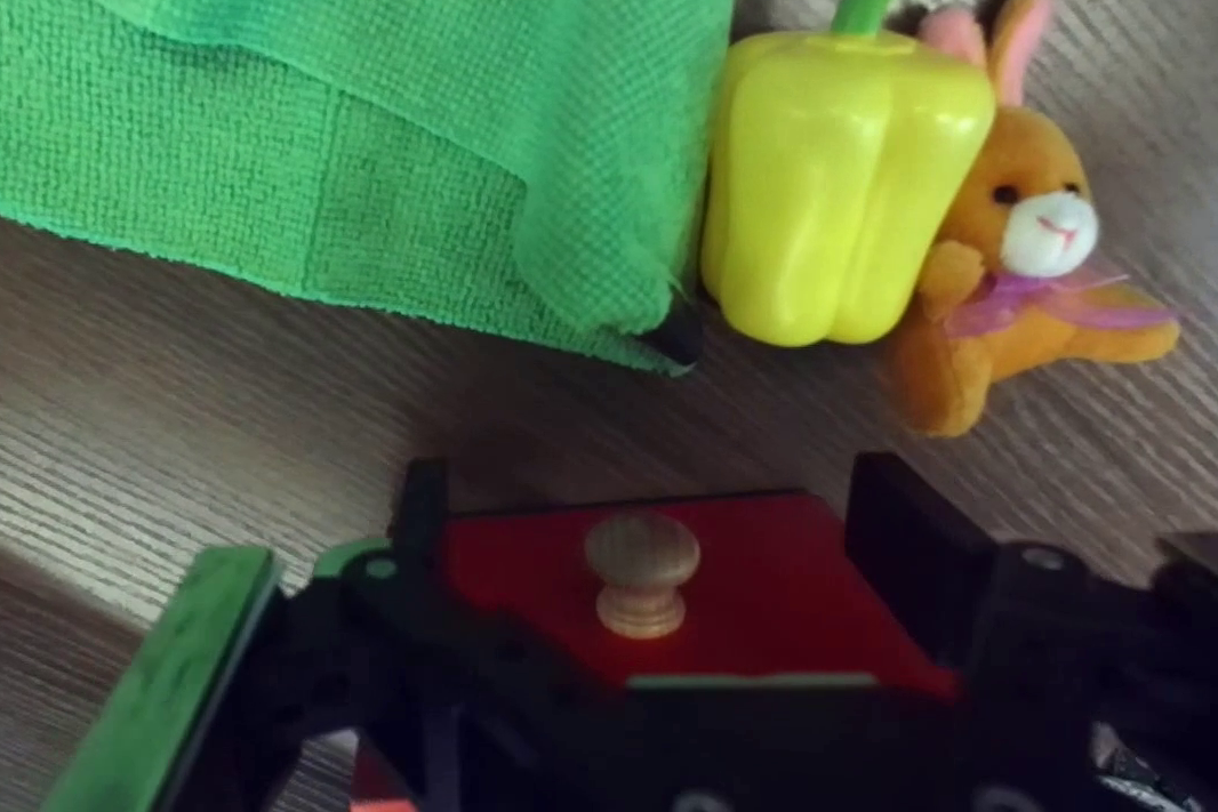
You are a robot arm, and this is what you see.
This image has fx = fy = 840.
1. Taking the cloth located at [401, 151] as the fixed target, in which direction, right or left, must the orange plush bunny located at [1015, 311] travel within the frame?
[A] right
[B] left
B
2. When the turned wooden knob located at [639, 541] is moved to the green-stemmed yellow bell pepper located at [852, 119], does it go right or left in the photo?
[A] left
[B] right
B
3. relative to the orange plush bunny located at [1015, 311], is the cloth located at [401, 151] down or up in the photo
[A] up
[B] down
A
